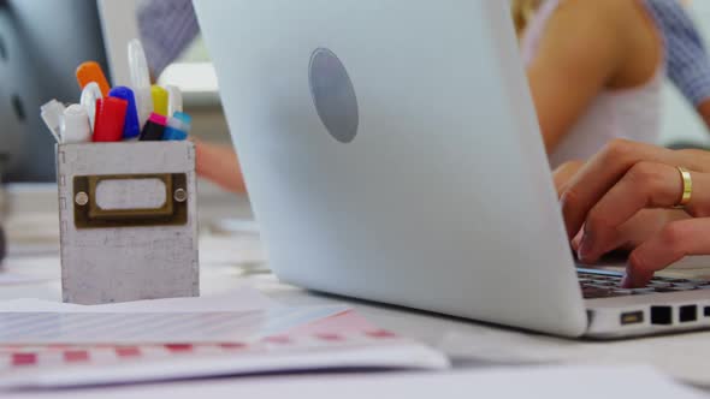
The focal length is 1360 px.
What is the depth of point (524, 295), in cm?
70.9
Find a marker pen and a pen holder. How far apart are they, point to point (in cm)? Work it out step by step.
Marker pen: at (140, 79), depth ≈ 86.3 cm
Pen holder: at (128, 221), depth ≈ 84.0 cm
Offset across the image ≈ 9.0 cm
Depth offset = 86.3 − 84.0 = 2.3 cm
Distance = √(offset across the image² + depth offset²) = √(9.0² + 2.3²) = 9.3 cm
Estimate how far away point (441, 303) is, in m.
0.777
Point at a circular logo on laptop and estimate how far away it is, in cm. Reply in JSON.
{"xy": [333, 95], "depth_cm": 80.6}
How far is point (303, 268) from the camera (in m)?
0.921
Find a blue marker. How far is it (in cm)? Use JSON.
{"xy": [130, 112], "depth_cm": 83.6}
